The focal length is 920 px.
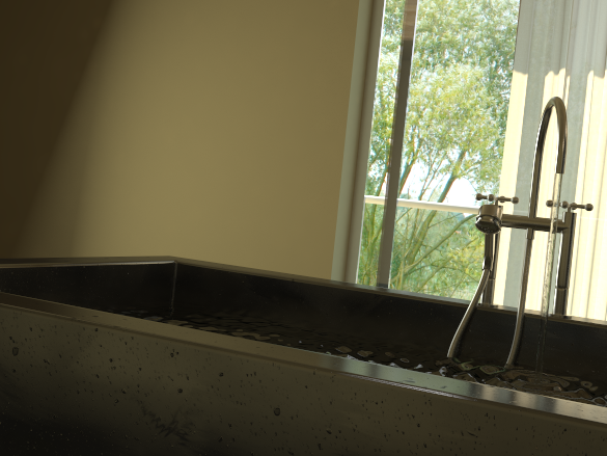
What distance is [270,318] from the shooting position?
2.27m

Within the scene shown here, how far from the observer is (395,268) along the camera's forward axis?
4.70 meters

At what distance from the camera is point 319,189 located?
473 cm

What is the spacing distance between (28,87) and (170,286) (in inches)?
146

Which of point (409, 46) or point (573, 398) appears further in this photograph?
point (409, 46)

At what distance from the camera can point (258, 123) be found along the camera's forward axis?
4907 millimetres

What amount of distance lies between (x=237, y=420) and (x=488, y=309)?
979 millimetres

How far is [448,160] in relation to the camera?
4567 millimetres

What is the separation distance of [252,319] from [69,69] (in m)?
3.72

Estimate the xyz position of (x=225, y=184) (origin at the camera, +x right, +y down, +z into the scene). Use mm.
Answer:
(-421, -237, 5004)

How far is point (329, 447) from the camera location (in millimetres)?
1102

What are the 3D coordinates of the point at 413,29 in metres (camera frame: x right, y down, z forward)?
(0.56, -1.02, 4.67)

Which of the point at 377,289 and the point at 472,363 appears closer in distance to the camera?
the point at 472,363

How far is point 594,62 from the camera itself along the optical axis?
4036mm

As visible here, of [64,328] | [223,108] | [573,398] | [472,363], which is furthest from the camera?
[223,108]

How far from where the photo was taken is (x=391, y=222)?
4.71m

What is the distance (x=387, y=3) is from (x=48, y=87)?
2.21 meters

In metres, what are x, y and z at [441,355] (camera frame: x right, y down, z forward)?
(0.30, 0.28, 2.00)

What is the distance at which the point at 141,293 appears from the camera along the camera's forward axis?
2308 mm

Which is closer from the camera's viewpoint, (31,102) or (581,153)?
(581,153)

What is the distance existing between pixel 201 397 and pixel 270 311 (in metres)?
1.08

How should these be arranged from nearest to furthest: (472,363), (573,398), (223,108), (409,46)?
(573,398)
(472,363)
(409,46)
(223,108)

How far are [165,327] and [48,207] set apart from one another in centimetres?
454
